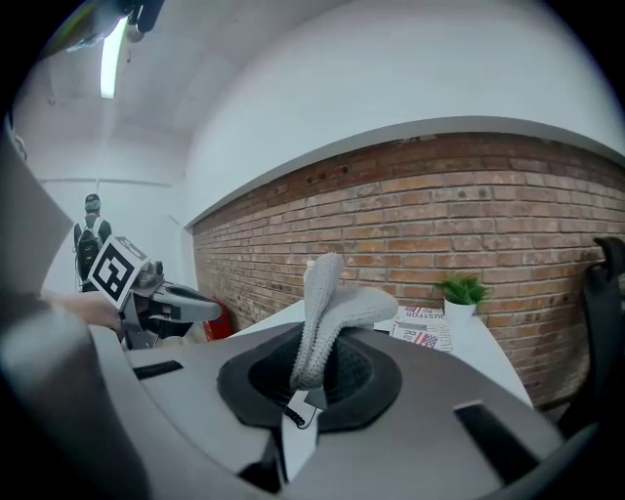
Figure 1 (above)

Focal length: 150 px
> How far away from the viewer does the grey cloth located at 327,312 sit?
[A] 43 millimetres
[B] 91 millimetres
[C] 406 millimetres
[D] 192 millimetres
[B] 91 millimetres
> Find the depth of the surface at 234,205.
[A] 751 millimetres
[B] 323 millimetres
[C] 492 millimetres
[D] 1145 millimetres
[D] 1145 millimetres
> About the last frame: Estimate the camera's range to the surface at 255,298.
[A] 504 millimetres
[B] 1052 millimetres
[B] 1052 millimetres
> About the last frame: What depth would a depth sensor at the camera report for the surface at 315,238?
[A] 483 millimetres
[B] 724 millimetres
[B] 724 millimetres
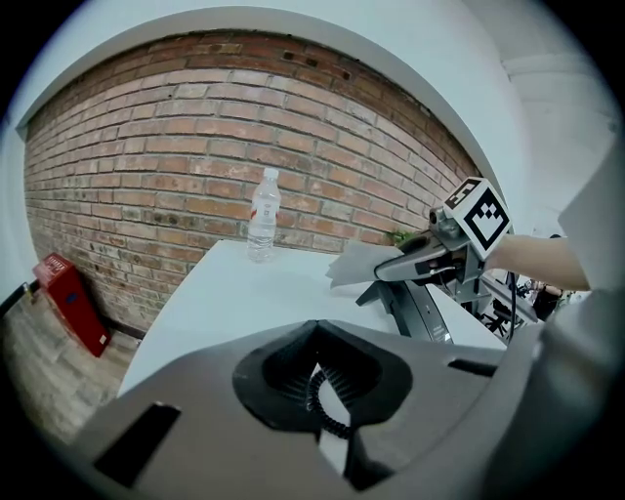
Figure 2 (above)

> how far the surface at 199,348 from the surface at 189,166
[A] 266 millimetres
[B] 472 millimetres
[B] 472 millimetres
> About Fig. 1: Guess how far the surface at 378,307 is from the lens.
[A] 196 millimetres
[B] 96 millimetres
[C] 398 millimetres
[B] 96 millimetres
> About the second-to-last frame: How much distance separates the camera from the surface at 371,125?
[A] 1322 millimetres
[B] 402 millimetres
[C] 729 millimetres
[B] 402 millimetres
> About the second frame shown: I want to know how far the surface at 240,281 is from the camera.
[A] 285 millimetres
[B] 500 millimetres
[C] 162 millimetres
[A] 285 millimetres
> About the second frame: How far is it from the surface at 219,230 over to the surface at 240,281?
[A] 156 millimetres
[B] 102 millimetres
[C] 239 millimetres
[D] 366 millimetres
[C] 239 millimetres
